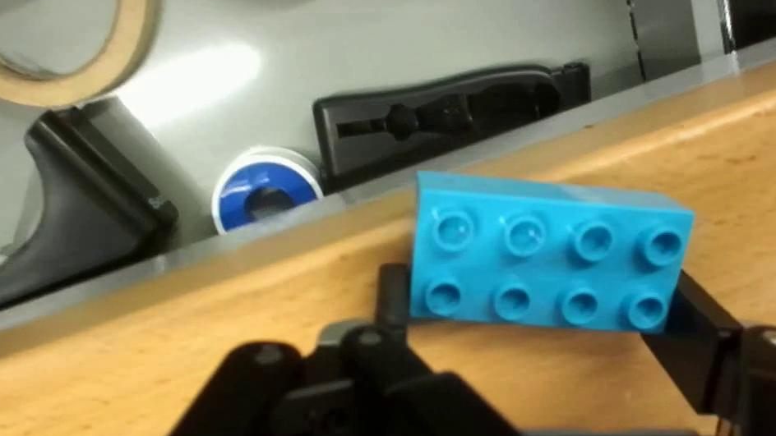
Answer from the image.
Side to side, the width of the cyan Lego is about 3.4 cm.
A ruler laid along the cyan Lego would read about 6.2 cm.
